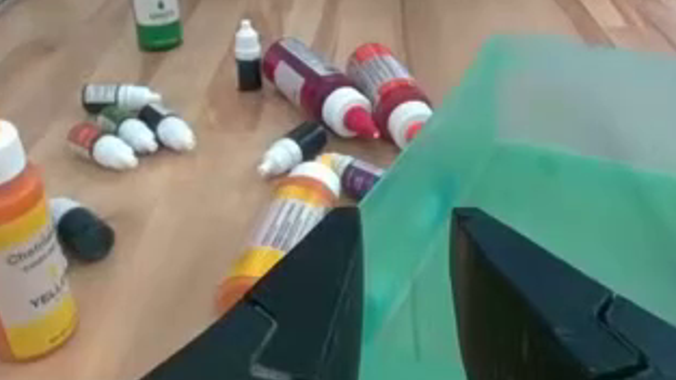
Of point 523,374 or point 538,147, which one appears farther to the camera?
point 538,147

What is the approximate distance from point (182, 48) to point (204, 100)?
0.317ft

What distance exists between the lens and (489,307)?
0.305 feet

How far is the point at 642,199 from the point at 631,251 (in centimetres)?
4.5

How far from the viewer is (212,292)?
1.047 ft

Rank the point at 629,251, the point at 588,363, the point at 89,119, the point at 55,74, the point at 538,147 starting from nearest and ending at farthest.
the point at 588,363
the point at 629,251
the point at 538,147
the point at 89,119
the point at 55,74

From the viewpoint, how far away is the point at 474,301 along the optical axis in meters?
0.099

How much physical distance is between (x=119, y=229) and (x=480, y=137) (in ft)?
0.639

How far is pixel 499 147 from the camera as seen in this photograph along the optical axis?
0.413 meters

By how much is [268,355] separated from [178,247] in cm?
29.1

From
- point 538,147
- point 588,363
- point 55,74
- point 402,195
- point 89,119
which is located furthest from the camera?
point 55,74

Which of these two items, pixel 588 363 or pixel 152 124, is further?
pixel 152 124

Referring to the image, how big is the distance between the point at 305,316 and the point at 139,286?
10.53 inches

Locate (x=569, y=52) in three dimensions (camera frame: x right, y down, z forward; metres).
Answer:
(0.125, -0.074, 0.372)

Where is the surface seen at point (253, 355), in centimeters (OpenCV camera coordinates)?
(-0.8, 1.5, 6.5)

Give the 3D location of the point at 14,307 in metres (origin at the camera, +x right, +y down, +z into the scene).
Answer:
(-0.121, 0.043, 0.270)

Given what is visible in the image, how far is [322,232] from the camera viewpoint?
98mm

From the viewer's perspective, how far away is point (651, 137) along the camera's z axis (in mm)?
379

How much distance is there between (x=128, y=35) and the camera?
1.882 feet

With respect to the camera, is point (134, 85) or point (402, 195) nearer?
point (402, 195)

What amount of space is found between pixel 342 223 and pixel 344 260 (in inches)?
0.54

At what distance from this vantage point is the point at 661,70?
1.172 ft

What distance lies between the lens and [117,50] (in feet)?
1.797
